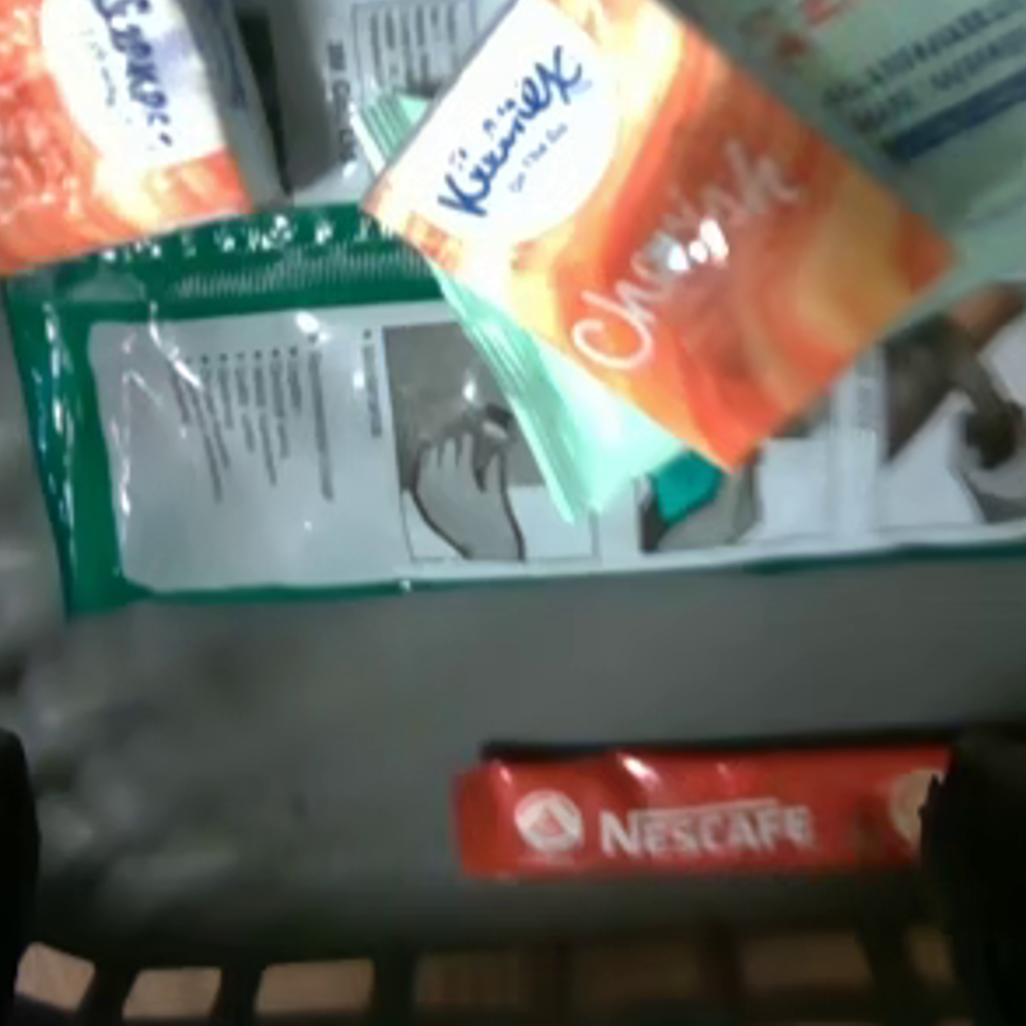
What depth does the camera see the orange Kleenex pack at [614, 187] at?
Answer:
16.5 cm
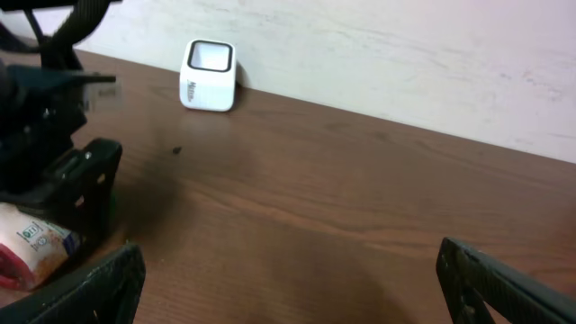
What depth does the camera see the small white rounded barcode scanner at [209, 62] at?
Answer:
49.3 cm
